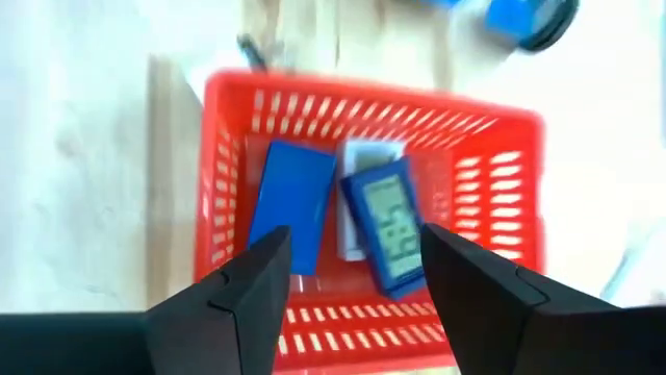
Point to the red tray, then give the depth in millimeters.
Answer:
(375, 99), 142 millimeters

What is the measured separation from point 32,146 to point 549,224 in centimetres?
29.9

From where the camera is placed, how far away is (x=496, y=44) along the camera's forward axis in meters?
0.226

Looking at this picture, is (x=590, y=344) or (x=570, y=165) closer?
(x=590, y=344)

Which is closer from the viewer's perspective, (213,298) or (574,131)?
(213,298)

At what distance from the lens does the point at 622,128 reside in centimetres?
25.1

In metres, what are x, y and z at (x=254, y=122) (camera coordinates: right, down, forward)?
(-0.036, -0.030, 0.161)

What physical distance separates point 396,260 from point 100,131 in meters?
0.156

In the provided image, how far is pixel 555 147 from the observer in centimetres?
23.4

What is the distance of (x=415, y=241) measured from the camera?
0.550 feet

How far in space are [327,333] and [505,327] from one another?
0.101 meters

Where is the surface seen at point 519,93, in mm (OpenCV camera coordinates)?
(128, -62, 228)

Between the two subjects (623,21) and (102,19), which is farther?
(623,21)

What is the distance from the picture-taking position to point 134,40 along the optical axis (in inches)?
6.64

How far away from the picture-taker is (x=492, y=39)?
225 millimetres

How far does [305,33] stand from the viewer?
7.55 inches

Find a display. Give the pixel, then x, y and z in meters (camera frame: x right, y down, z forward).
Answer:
(387, 224), at (0.027, 0.019, 0.165)

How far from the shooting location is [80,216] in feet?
0.518

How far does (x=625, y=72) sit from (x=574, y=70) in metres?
0.050
